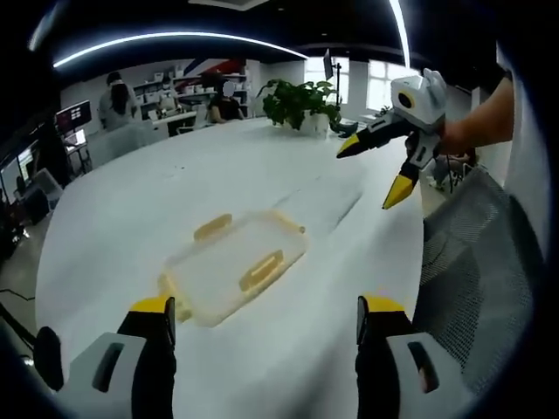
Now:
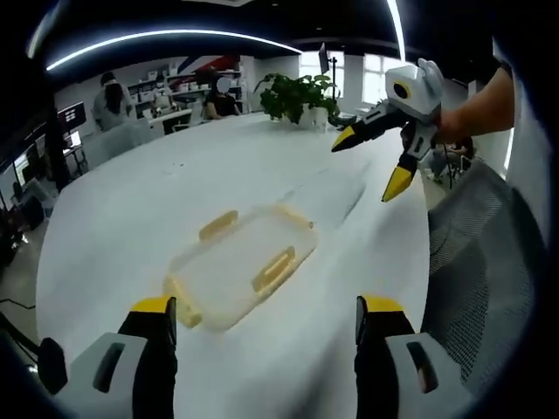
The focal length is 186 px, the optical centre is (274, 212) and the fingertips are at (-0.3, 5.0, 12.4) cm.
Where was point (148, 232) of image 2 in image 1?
[147, 232]
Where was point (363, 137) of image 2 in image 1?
[368, 145]
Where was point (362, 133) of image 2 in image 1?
[367, 141]
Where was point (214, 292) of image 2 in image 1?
[205, 290]
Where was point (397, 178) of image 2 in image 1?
[398, 186]
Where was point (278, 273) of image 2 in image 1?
[265, 275]
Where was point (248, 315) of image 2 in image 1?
[235, 313]
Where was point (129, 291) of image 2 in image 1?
[126, 286]
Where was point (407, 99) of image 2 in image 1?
[411, 109]
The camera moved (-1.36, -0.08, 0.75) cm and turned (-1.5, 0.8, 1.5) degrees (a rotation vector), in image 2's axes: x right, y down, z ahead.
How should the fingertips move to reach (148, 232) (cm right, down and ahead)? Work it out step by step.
Same point in image 1: (147, 232)
Lens distortion: too large to triangulate
Estimated depth ≈ 24.8 cm
Right of the camera ≈ -20.2 cm
Down from the camera ≈ 3.3 cm
Offset = (right, down, depth) − fingertips = (-20.2, 3.3, 24.8) − (-0.3, 5.0, 12.4) = (-19.9, -1.7, 12.4) cm
Between the fingers? no
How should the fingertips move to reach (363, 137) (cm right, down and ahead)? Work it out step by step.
Same point in image 1: (368, 145)
Lens distortion: too large to triangulate
Estimated depth ≈ 24.4 cm
Right of the camera ≈ 13.7 cm
Down from the camera ≈ -11.4 cm
Offset = (right, down, depth) − fingertips = (13.7, -11.4, 24.4) − (-0.3, 5.0, 12.4) = (14.0, -16.4, 12.0) cm
Between the fingers? no
